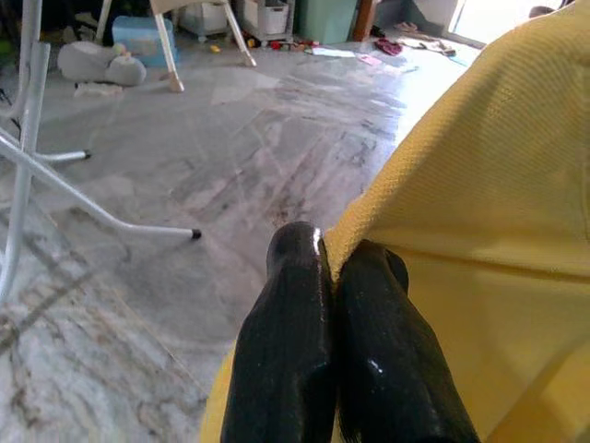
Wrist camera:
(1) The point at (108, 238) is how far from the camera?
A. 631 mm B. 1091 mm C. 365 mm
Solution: B
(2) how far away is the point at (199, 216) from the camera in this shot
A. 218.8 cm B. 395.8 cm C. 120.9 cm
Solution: C
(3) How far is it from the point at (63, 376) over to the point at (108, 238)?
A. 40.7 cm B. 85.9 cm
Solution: A
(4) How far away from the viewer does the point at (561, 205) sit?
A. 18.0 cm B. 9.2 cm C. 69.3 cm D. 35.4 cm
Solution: B
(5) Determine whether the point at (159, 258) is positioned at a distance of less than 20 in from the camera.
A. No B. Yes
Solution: A
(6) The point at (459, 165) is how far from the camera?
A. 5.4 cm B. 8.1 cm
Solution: B
